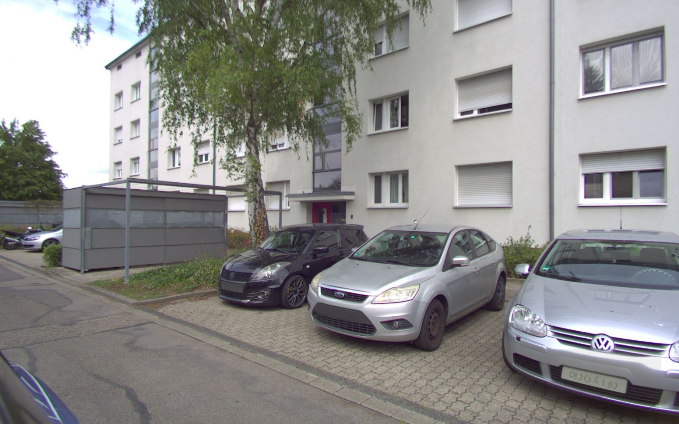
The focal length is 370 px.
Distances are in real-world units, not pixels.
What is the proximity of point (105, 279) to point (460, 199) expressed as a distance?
34.0 ft

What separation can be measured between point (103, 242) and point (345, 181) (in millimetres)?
8400

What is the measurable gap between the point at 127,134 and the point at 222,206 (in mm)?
20644

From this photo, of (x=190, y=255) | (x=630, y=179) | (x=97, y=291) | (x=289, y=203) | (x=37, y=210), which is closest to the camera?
(x=97, y=291)

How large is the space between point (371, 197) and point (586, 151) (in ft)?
22.7

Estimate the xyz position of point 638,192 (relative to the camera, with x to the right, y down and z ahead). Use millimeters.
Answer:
(7393, -460, 9170)

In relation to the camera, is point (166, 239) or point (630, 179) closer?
point (630, 179)

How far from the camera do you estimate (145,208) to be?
36.3 ft

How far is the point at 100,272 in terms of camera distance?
1011 cm

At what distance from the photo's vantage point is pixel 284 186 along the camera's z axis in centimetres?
1732

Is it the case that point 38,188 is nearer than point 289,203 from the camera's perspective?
No

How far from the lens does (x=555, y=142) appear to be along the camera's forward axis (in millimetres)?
9936

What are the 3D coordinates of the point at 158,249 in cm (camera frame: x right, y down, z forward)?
(-560, 112, 1133)

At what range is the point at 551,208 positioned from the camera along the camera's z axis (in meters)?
10.1

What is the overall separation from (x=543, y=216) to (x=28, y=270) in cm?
1527

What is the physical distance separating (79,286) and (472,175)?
11.0 m

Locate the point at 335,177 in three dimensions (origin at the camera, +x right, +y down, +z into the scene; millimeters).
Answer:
(-208, -1615, 17679)

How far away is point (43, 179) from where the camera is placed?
24318 millimetres

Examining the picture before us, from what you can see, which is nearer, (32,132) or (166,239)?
(166,239)

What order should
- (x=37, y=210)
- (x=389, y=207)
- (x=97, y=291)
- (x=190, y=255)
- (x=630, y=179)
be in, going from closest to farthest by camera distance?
(x=97, y=291)
(x=630, y=179)
(x=190, y=255)
(x=389, y=207)
(x=37, y=210)

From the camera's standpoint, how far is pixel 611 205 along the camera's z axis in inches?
364

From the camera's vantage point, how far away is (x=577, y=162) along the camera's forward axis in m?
9.73

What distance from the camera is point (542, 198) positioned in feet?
33.5
